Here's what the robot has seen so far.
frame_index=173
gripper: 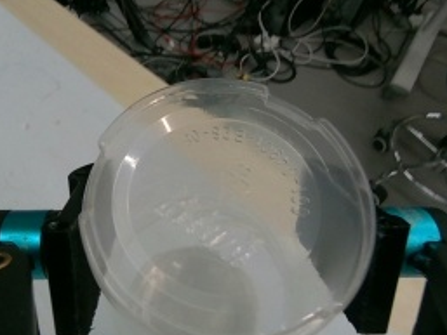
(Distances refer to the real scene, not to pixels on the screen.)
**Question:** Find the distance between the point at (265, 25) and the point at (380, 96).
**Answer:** 51 cm.

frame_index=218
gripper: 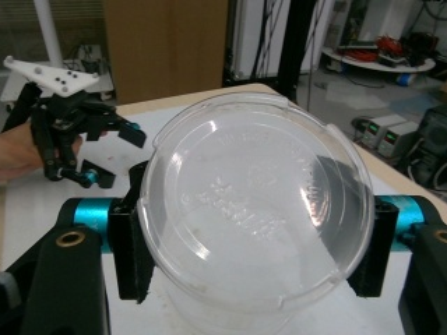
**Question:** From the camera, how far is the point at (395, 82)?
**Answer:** 270 cm.

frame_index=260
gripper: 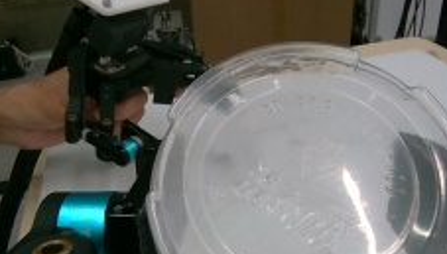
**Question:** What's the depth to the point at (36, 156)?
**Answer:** 46 cm.

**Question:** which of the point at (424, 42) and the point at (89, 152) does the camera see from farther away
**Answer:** The point at (424, 42).

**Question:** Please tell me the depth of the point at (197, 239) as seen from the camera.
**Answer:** 8 cm.

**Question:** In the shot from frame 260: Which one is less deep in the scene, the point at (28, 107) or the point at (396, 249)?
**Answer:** The point at (396, 249).

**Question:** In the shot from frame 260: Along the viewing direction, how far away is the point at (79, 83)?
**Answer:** 31 cm.

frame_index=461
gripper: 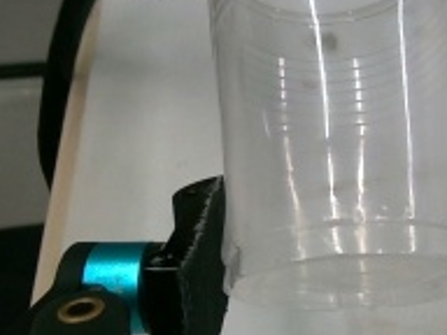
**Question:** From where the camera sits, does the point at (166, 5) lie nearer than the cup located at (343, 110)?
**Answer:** Nope.

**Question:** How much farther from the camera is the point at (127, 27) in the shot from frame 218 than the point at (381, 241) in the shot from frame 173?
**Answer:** 156 cm.

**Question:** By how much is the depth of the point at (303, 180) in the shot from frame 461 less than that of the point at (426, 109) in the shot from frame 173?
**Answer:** 134 cm.

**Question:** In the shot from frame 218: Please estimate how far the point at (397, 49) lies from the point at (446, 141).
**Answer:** 154 cm.

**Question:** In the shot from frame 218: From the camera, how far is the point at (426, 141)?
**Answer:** 147 cm.

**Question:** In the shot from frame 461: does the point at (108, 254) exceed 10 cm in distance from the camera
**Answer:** Nope.

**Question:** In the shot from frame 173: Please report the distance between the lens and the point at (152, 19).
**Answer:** 150 cm.

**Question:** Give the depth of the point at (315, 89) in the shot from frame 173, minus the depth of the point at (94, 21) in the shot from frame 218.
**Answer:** -60 cm.

